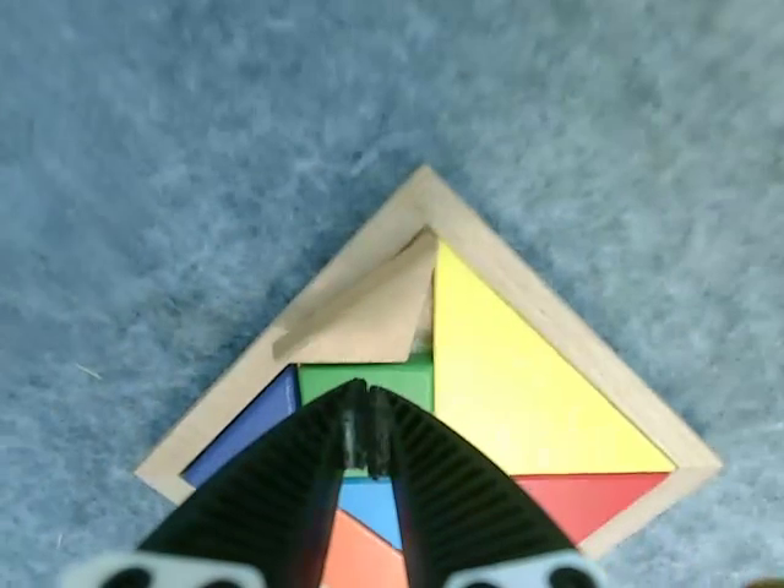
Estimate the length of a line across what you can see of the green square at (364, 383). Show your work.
Physical size ~ 3.6 cm
Endpoints: (299, 383), (433, 383)
Size in the image = 433 - 299 = 134 px
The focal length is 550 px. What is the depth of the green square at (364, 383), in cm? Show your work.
Distance from the camera = focal length * physical size / size in the image = 550 * 3.6 / 134 = 14.8 cm
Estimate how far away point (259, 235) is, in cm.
14.2
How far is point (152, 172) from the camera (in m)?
0.14
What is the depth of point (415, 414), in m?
0.11
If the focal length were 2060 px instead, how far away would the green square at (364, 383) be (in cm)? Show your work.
Distance from the camera = focal length * physical size / size in the image = 2060 * 3.6 / 134 = 55.3 cm
